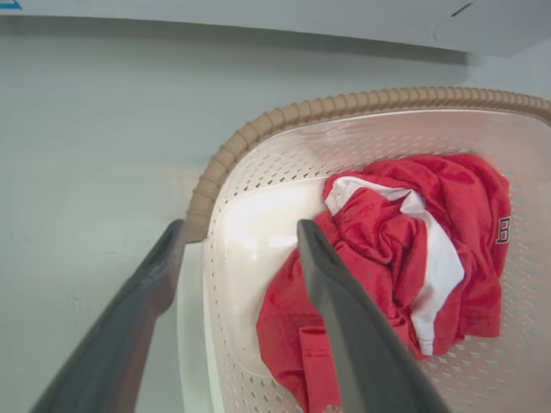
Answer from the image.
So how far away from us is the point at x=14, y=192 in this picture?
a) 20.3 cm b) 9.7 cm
a
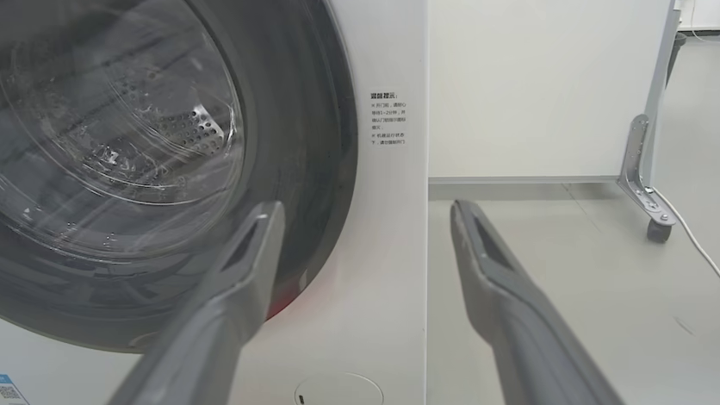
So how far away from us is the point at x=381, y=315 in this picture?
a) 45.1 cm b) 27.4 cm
a
